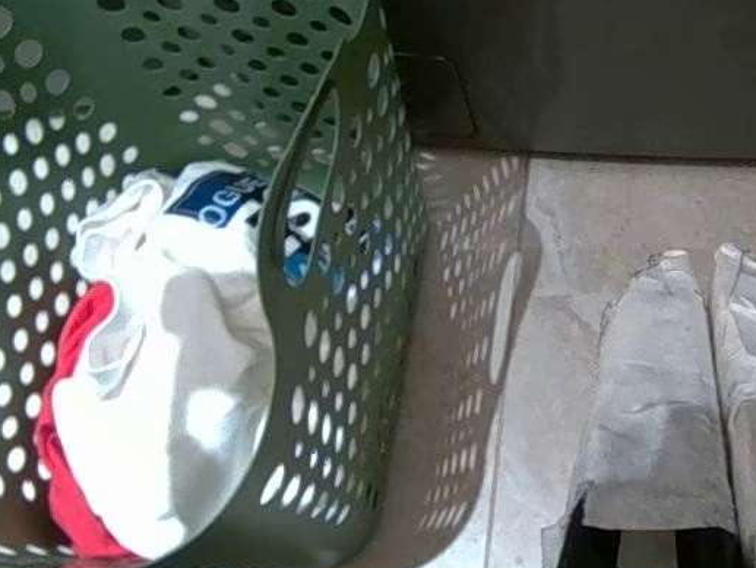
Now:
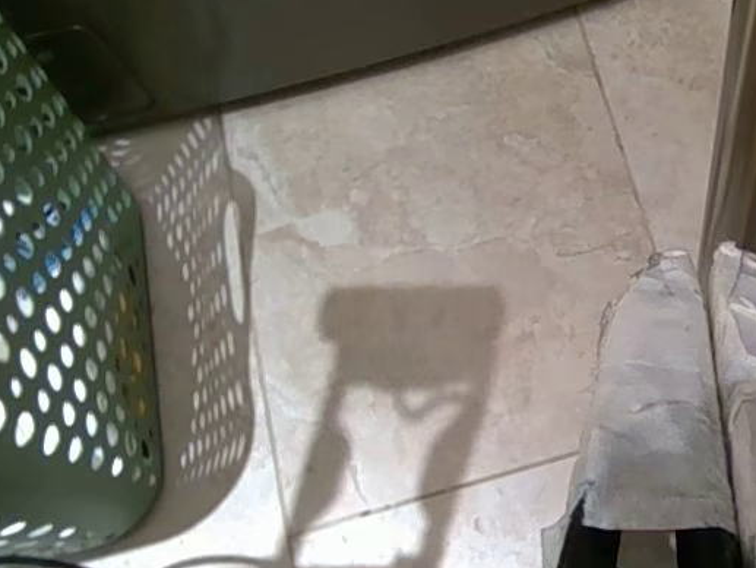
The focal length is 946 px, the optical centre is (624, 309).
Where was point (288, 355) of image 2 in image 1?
[530, 433]
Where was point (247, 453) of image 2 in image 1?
[464, 522]
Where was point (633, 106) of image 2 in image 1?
out of view
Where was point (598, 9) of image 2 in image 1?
out of view
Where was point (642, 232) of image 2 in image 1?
out of view
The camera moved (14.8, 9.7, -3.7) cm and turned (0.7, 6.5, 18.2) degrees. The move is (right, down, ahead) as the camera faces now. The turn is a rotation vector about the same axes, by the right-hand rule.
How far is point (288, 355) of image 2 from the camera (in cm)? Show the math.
Match in image 1: (530, 433)
Lens distortion: small
Corrected for the turn = (530, 433) rotated by (-0.7, -6.5, -18.2) degrees = (468, 487)
Parallax in x = 468 - 288 = 180 px
Pixels from centre = 468 - 624 = -156 px
Depth = (focal length × move right - pixels from centre × move ahead) / parallax = (946 × 14.8 - (-156) × (-3.7)) / 180 = (14000.8 - 577.2) / 180 = 13423.6 / 180 = 74.6 cm
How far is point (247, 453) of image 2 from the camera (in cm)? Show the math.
Match in image 1: (464, 522)
Lens distortion: small
Corrected for the turn = (464, 522) rotated by (-0.7, -6.5, -18.2) degrees = (431, 596)
Parallax in x = 431 - 247 = 184 px
Pixels from centre = 431 - 624 = -193 px
Depth = (focal length × move right - pixels from centre × move ahead) / parallax = (946 × 14.8 - (-193) × (-3.7)) / 184 = (14000.8 - 714.1) / 184 = 13286.7 / 184 = 72.2 cm
